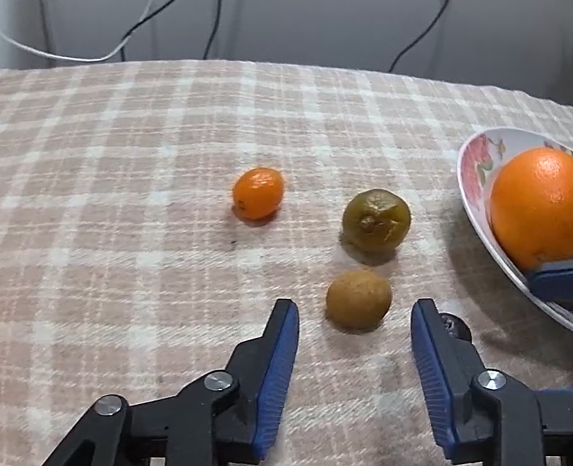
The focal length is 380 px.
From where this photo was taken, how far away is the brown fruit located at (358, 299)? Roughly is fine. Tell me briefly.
15 cm.
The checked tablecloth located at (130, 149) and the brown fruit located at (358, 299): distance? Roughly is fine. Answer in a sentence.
That's roughly 16 cm.
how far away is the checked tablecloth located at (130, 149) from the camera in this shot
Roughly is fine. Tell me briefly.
Roughly 21 cm.
